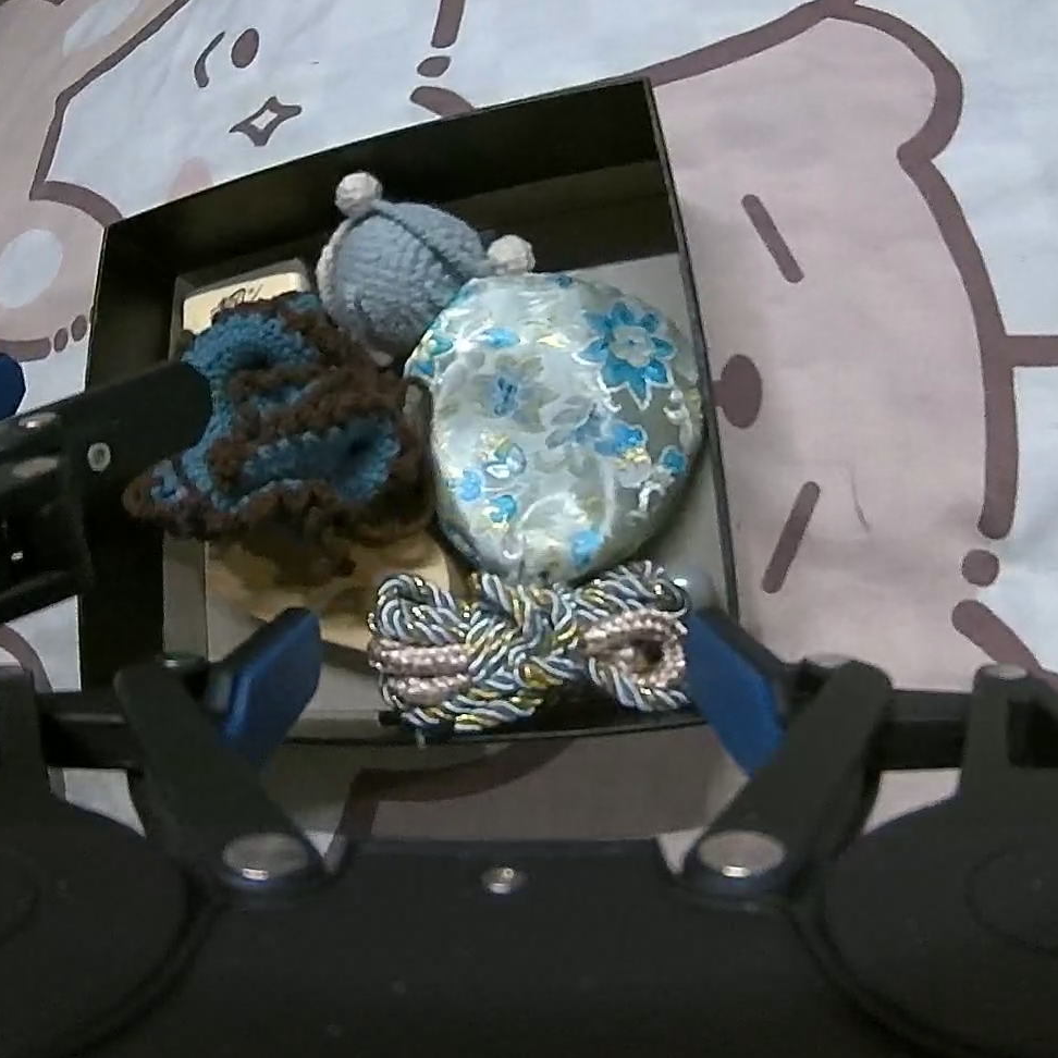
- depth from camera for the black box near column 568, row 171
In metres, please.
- 0.258 m.
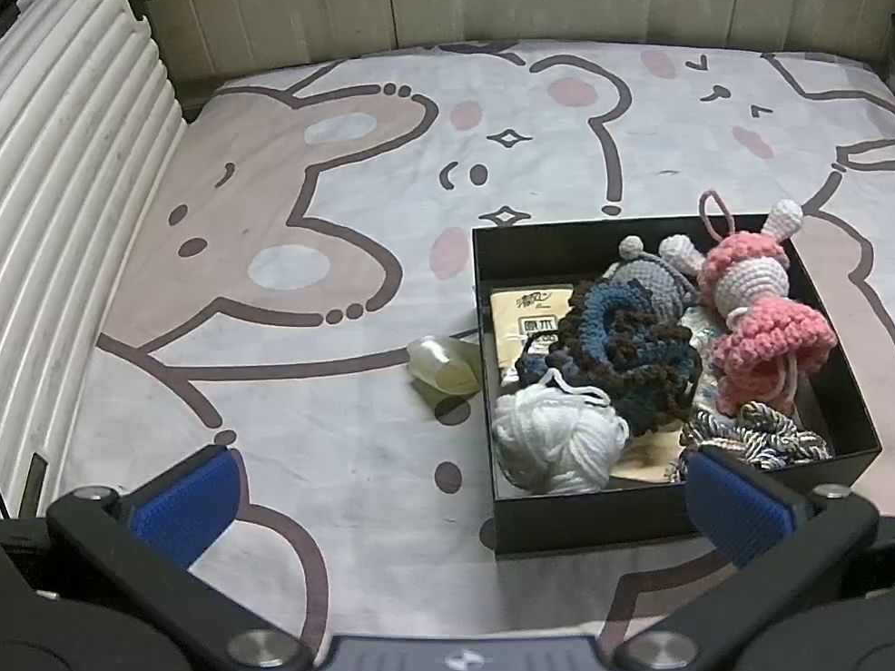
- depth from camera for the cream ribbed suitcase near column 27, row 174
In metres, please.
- 0.382 m.
